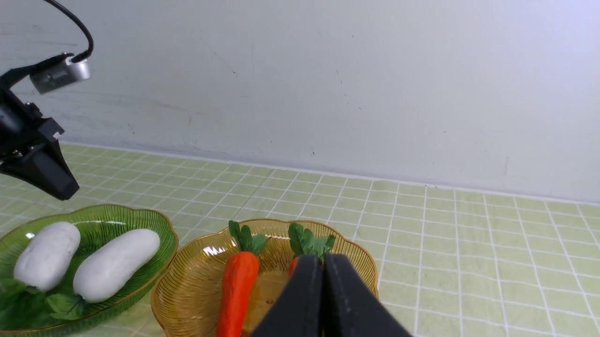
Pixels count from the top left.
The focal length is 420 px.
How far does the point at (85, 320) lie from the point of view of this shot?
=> Looks like 44.3cm.
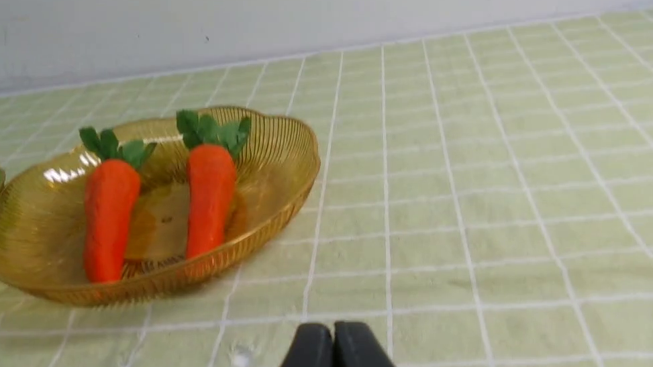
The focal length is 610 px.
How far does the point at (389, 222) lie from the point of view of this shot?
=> Looks like 41.5cm.
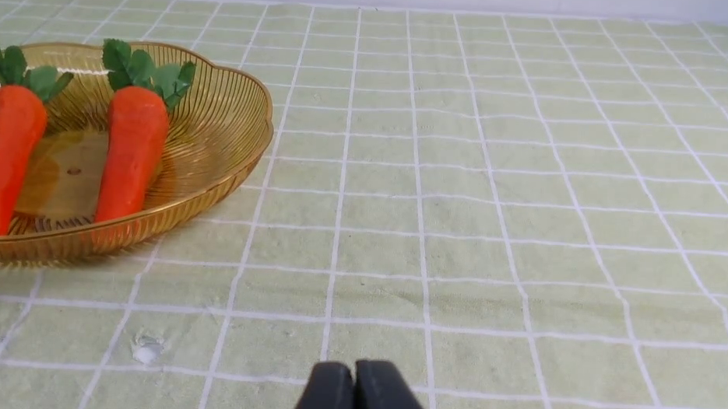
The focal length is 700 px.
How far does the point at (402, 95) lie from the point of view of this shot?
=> Looks like 56.6cm.
